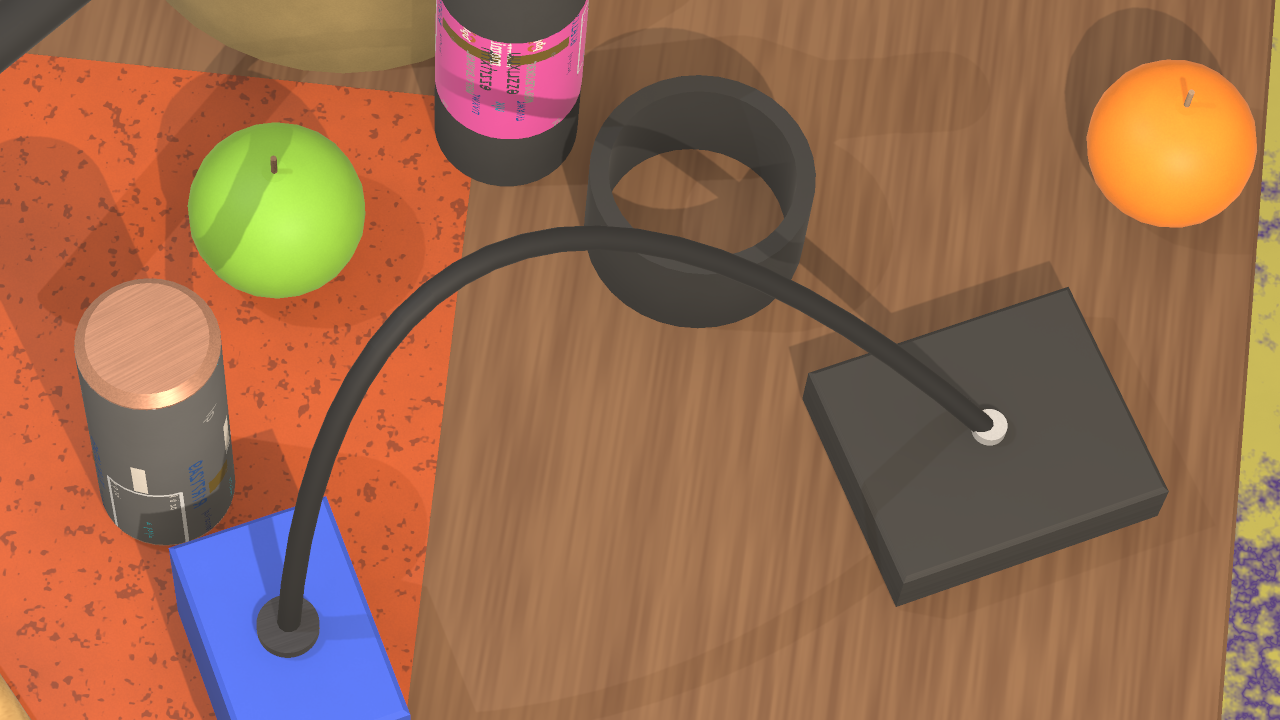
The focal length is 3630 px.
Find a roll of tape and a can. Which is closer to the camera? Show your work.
Roll of tape: at (712, 128), depth ≈ 149.9 cm
Can: at (157, 410), depth ≈ 130.8 cm
Depths: 130.8 < 149.9
Answer: can
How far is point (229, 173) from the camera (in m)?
1.428
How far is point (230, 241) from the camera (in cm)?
142.6
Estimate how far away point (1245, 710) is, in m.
2.350
